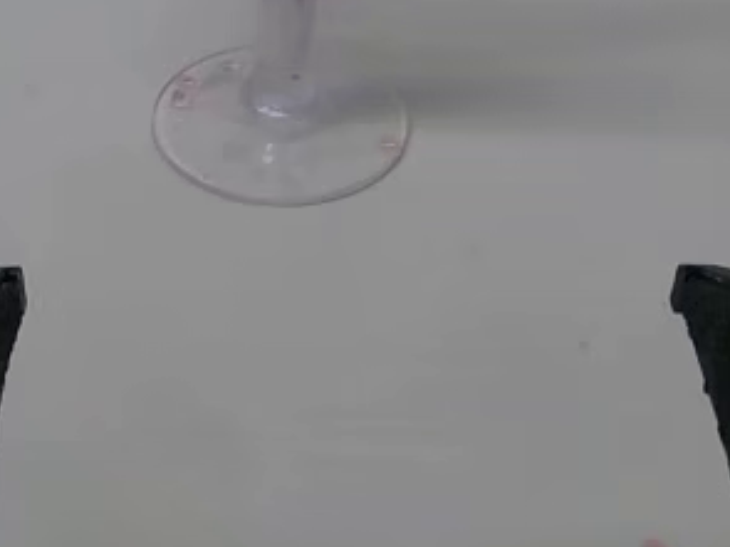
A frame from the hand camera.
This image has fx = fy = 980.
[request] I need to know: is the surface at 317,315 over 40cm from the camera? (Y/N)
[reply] N
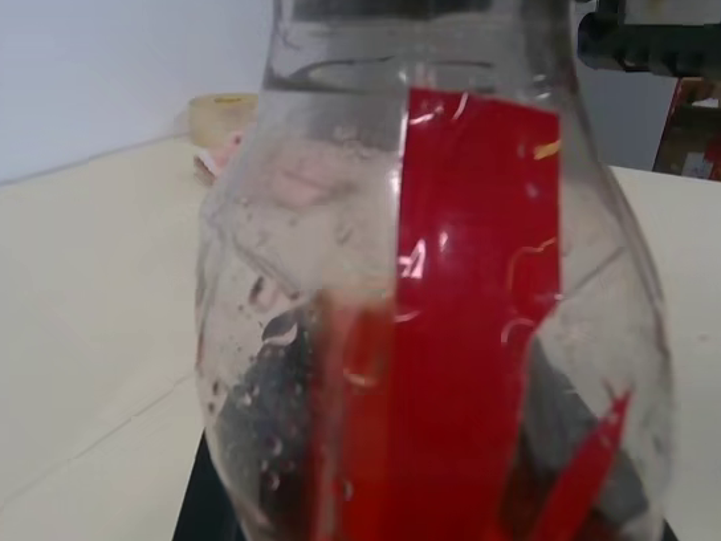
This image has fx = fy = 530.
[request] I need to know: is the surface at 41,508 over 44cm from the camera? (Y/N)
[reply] N
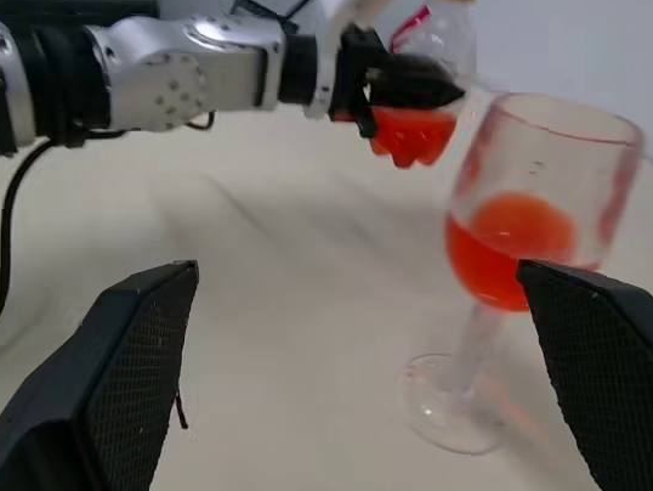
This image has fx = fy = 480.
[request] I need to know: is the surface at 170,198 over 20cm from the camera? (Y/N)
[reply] Y
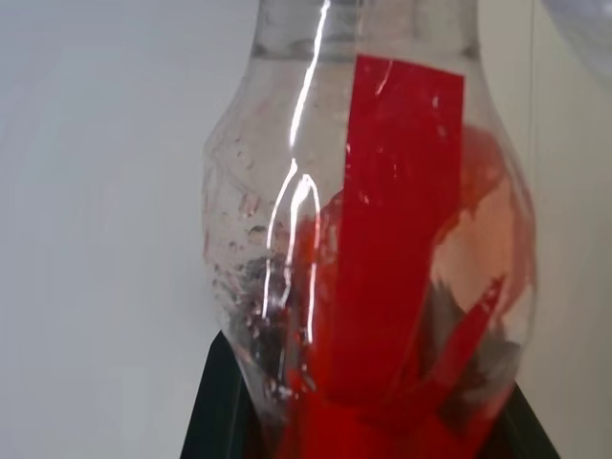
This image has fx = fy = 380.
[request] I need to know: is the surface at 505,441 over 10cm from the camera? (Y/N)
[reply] N
